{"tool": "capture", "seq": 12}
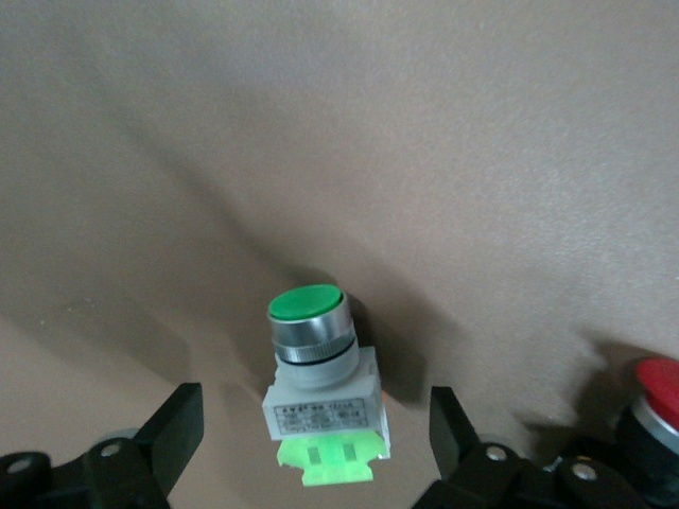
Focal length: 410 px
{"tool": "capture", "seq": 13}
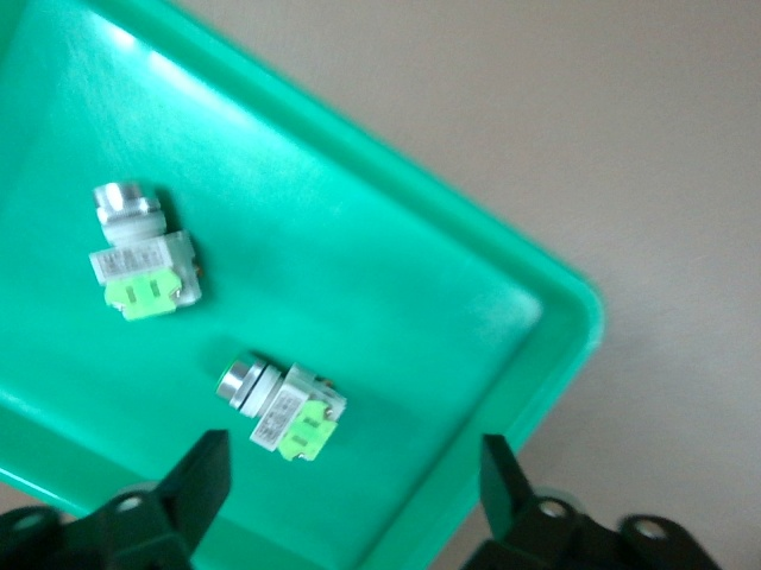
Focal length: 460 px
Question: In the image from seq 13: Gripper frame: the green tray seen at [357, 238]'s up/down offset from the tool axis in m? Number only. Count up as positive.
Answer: +0.082

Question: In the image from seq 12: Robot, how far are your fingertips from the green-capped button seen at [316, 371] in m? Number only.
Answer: 0.049

